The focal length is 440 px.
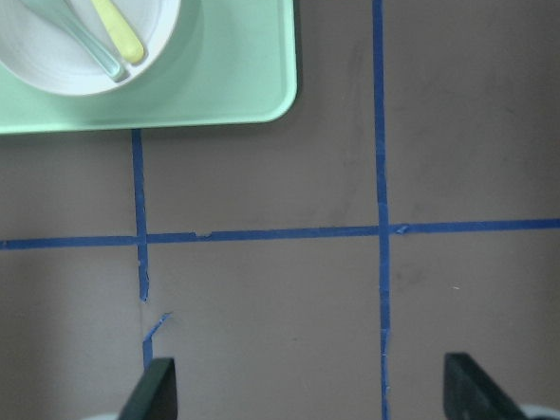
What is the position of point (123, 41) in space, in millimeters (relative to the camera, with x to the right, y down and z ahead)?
(-149, -162, 418)

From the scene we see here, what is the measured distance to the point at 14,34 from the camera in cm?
41.9

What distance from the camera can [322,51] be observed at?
43.0 cm

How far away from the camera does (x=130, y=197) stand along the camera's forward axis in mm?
439

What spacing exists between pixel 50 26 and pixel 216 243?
26.5cm

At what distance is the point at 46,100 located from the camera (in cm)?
42.9

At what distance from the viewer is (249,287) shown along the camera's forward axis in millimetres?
447

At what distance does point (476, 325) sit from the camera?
45.3cm

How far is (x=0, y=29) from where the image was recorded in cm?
41.3

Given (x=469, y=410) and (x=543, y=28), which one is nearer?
(x=469, y=410)

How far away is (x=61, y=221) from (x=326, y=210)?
0.27 m

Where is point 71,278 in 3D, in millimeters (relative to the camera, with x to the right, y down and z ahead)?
(-211, 69, 444)

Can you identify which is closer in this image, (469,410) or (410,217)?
(469,410)

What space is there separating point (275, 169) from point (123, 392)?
278 mm

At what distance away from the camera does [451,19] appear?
0.43m

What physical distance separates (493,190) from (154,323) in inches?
14.45

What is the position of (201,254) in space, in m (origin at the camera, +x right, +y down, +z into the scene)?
(-0.079, 0.045, 0.444)

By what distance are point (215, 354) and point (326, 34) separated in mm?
338

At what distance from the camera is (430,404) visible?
1.502ft

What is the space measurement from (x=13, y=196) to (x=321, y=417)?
385 millimetres
